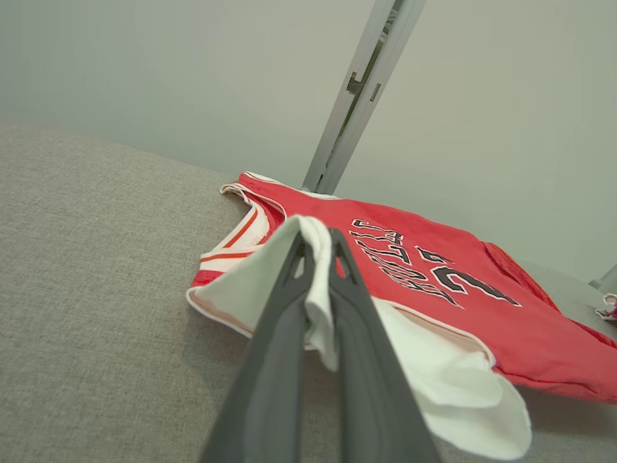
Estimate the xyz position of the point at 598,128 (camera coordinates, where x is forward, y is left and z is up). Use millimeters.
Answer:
(676, -657, 232)

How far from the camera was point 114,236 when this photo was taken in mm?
231

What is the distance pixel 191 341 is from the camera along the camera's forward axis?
18.9cm

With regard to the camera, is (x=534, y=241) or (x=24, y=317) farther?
(x=534, y=241)

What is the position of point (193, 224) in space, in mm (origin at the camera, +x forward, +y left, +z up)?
(272, 100, 6)

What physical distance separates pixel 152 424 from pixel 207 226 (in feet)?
0.525

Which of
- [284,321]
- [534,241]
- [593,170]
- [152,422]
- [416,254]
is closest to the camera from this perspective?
[284,321]

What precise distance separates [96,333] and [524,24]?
2.538 feet

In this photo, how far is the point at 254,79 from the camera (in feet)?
1.896

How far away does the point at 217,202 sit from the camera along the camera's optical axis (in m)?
0.313

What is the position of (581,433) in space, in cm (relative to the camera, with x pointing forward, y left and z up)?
(24.2, -21.8, -16.2)

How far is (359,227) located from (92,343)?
0.265 m

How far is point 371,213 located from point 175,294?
0.267 m

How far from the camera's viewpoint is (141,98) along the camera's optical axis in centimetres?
58.5

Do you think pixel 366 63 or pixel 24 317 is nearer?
pixel 24 317

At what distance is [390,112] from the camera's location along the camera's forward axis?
2.064 feet

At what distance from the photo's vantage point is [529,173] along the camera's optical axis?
0.735m

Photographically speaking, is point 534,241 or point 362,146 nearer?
point 362,146

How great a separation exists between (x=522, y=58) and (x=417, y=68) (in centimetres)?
20.8

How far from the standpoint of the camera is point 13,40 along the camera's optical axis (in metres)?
0.510

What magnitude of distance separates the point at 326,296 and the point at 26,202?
26.6cm

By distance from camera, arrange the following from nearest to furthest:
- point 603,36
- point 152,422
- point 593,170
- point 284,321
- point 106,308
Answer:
point 284,321 < point 152,422 < point 106,308 < point 603,36 < point 593,170

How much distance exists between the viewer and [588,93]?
24.72 inches
